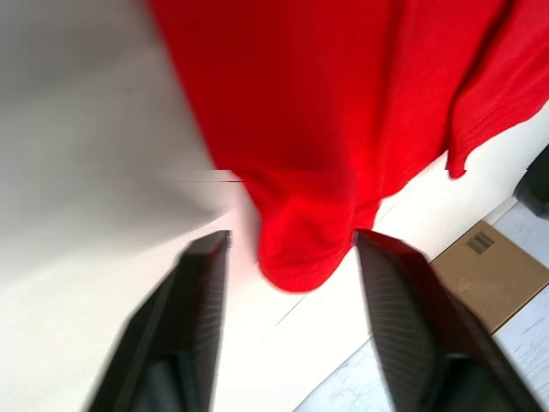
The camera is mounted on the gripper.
what depth is the spot at pixel (67, 260) at
In cm, please. -> About 8.3 cm.
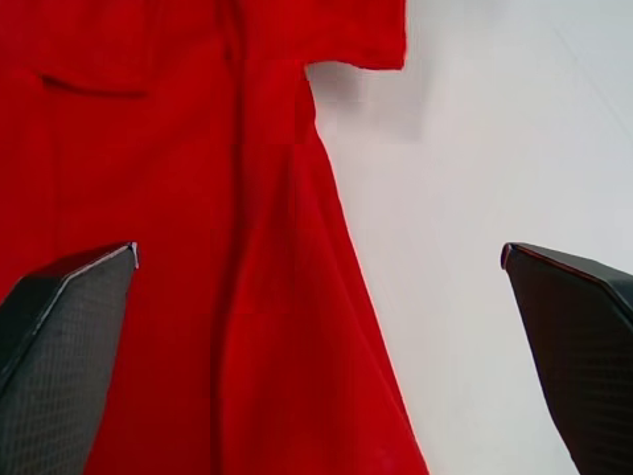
what depth is the spot at pixel (449, 117) at
In cm, please. -> About 26.2 cm.
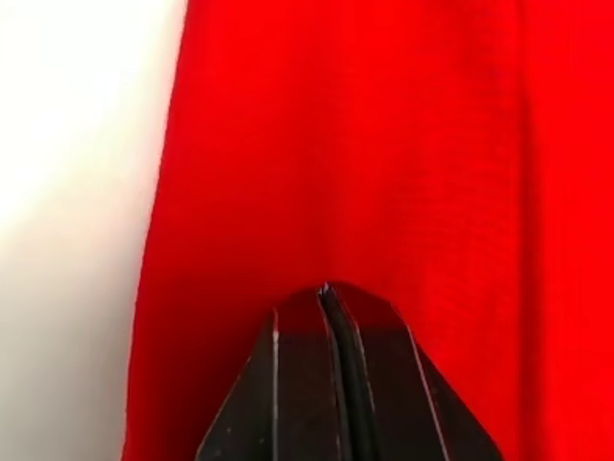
what depth is the spot at pixel (385, 221) at
In cm, please. -> About 9.7 cm.
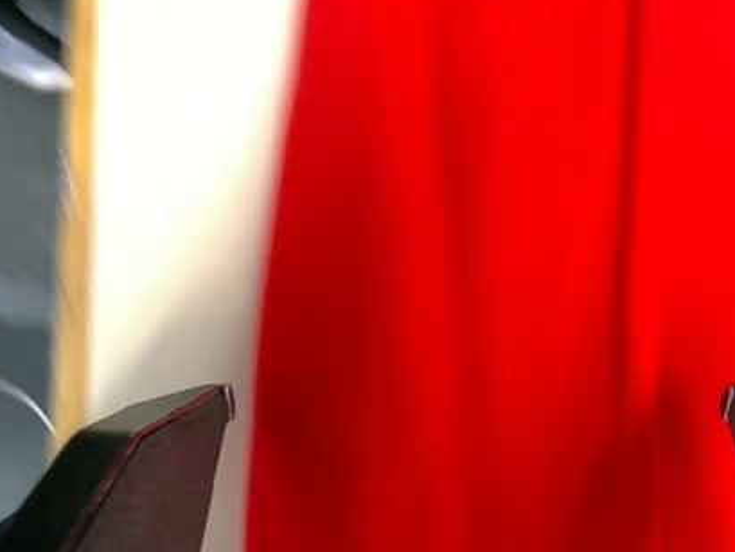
what depth is the spot at pixel (552, 71) at
In cm, please. -> About 12.3 cm.
